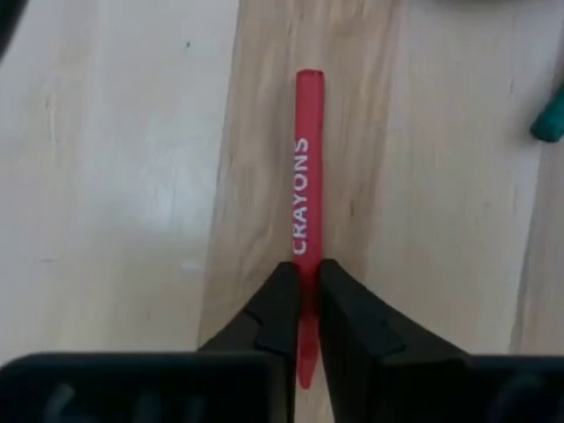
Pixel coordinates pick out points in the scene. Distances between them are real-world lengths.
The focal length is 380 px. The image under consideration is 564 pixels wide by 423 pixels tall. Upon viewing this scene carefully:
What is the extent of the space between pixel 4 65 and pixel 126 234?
0.061 metres

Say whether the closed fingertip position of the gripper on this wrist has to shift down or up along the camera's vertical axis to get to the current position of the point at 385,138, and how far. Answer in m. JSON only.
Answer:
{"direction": "up", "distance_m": 0.040}

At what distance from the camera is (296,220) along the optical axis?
10.0 cm

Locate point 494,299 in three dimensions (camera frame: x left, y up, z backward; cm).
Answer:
(-5.7, -2.4, -10.3)

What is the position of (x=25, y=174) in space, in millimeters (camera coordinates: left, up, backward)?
(76, 11, -110)

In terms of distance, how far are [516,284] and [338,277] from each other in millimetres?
50

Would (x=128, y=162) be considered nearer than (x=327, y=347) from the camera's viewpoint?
No

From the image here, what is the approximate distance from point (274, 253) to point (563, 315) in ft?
0.260

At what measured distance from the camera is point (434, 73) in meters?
0.100

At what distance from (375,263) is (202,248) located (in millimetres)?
48

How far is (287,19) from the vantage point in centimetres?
10.1

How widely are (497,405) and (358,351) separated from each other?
3.0cm

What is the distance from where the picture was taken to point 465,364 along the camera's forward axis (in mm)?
35

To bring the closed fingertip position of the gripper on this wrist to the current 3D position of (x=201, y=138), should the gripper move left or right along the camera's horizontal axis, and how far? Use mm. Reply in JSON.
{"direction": "left", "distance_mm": 30}

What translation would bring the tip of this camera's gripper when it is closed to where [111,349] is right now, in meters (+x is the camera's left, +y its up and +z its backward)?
(0.059, -0.021, -0.002)

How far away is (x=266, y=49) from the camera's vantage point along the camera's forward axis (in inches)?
4.03

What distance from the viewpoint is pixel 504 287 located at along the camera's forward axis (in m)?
0.102

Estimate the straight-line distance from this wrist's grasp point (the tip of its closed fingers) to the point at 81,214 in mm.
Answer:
69

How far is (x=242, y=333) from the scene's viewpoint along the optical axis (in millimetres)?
65

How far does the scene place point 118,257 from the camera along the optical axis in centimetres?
11.0

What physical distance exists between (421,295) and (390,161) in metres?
0.037

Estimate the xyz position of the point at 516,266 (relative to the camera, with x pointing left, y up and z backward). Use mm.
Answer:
(-62, -15, -102)

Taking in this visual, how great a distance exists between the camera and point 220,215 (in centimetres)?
10.7

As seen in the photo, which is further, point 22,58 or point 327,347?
point 22,58
